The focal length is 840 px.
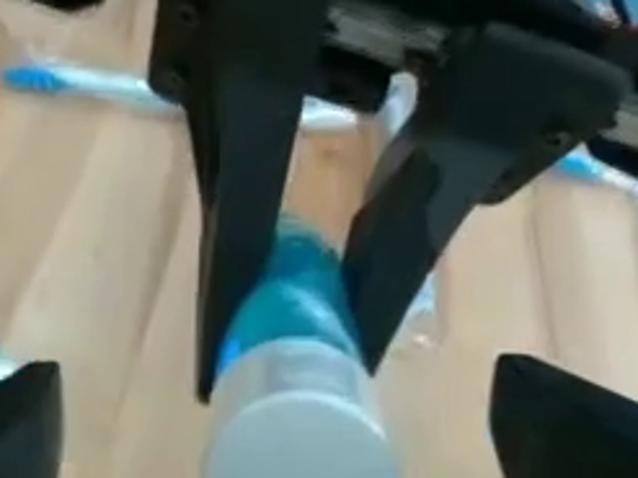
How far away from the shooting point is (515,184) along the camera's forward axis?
179 mm

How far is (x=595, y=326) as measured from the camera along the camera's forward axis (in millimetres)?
434

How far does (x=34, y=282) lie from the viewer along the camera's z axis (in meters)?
0.302

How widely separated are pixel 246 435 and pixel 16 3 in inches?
14.89

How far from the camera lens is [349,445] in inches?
3.66

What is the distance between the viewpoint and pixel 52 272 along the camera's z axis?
1.015 ft

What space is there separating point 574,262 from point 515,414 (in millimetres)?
379

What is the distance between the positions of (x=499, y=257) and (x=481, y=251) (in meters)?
0.010

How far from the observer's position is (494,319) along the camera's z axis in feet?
1.328

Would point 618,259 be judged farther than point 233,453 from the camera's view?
Yes

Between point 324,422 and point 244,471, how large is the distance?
10 millimetres

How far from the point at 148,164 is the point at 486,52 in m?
0.249

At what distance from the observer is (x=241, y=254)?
0.144 metres

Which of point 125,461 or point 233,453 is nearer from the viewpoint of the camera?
point 233,453

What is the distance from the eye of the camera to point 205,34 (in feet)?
0.513

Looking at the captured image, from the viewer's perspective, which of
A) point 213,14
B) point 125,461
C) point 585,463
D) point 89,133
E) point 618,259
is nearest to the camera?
point 585,463

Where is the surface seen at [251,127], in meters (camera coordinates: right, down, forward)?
(-0.012, -0.019, 0.147)

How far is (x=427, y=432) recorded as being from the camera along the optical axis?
1.110 ft

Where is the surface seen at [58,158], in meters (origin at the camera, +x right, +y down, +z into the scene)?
(-0.112, -0.034, 0.351)

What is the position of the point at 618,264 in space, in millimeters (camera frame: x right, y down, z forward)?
(162, 14, 482)

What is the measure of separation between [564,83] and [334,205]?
263 mm

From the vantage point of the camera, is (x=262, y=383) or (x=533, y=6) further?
(x=533, y=6)

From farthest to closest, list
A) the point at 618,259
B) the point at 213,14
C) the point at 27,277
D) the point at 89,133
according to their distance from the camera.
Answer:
the point at 618,259, the point at 89,133, the point at 27,277, the point at 213,14
